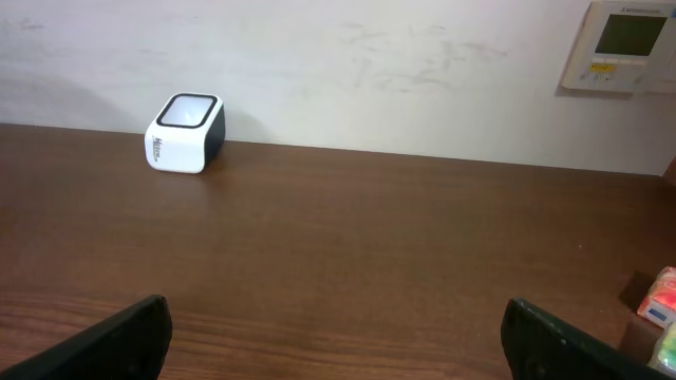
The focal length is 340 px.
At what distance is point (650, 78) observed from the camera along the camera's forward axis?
54.5 centimetres

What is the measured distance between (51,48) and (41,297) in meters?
0.49

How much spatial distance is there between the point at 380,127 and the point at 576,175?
1.165 feet

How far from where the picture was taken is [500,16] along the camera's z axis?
0.52m

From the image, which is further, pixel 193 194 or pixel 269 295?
pixel 193 194

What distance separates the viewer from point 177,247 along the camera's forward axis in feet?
1.21

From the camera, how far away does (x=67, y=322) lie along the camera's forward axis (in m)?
0.28

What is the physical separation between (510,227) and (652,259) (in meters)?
0.16

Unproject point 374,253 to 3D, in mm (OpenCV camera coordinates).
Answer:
(44, 72, 379)

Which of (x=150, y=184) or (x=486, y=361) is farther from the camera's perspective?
(x=150, y=184)

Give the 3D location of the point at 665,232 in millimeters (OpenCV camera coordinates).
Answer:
(445, 59, 457)

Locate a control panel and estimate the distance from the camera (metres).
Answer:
(625,45), 0.525 metres

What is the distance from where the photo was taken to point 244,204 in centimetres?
45.2

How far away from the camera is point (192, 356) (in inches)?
10.25

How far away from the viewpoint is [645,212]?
503 mm

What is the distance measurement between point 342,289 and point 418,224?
0.15 meters

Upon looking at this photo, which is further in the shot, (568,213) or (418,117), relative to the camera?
(418,117)

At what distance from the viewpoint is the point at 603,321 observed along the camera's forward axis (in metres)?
0.32
